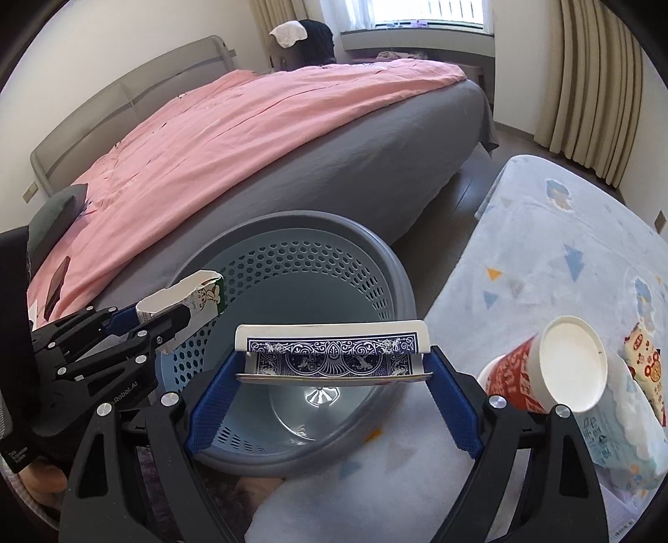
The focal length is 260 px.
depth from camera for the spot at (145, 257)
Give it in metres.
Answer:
Its depth is about 0.274 m.
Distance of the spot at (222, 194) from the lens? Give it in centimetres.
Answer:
Somewhere near 31.6 cm.
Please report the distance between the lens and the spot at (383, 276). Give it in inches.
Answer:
Roughly 8.8 in.
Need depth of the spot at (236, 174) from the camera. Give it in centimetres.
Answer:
About 31.6 cm from the camera.
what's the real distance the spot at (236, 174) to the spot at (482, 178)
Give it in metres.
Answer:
They're about 1.180 m apart.
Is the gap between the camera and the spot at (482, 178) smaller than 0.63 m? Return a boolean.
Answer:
False
